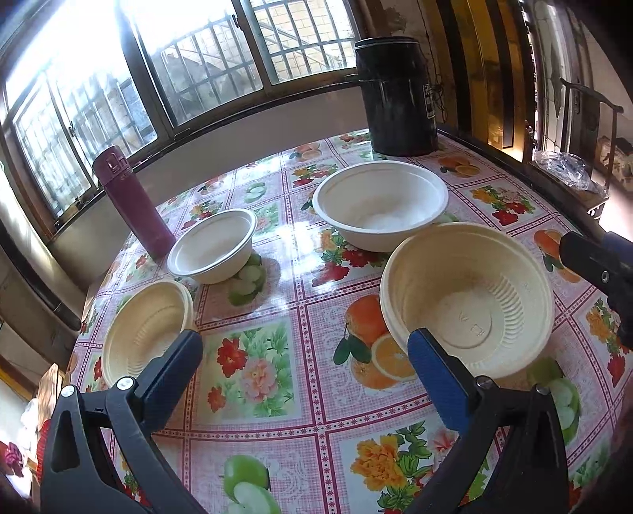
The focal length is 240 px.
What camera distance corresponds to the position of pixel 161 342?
0.247m

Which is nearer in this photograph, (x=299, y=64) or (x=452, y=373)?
(x=452, y=373)

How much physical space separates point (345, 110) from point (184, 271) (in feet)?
3.795

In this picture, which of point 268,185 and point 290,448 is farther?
point 268,185

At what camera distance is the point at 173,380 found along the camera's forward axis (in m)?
0.076

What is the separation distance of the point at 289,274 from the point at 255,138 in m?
1.055

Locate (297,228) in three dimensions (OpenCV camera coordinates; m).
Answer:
(-0.008, -0.042, 0.333)

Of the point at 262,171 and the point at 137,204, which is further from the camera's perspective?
the point at 262,171

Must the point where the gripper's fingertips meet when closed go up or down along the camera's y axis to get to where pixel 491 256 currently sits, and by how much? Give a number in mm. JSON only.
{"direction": "up", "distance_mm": 38}

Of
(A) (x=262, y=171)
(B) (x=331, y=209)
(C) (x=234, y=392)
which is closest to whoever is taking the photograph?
(C) (x=234, y=392)

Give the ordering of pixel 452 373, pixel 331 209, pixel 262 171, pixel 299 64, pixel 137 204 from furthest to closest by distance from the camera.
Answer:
pixel 299 64 > pixel 262 171 > pixel 137 204 > pixel 331 209 > pixel 452 373

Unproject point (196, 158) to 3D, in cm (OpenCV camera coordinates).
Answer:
(-55.7, -52.8, 110.9)

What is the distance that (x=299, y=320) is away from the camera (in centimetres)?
22.5

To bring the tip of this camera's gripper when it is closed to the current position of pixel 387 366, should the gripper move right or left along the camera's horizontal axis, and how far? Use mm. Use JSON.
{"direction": "right", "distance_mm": 66}

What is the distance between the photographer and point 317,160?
0.499 metres

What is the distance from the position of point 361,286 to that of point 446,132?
0.500m

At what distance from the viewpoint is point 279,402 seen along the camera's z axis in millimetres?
171

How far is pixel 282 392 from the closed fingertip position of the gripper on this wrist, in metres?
0.088

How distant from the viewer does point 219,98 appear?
1.133 metres

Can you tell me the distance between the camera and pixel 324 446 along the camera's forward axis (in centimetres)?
13.7

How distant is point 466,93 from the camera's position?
0.872m

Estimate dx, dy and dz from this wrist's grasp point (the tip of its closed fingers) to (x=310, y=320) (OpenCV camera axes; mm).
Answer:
(6, 22, 91)

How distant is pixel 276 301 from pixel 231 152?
3.631ft

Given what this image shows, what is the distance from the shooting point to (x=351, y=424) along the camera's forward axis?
0.144 metres

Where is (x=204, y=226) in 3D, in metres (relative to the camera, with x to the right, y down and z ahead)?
(-0.146, -0.049, 0.338)

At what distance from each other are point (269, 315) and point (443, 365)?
0.187 m

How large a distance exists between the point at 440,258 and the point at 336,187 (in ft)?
0.512
